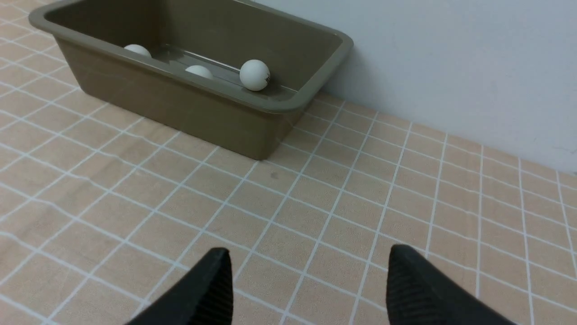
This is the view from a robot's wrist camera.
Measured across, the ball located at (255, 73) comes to 0.040m.
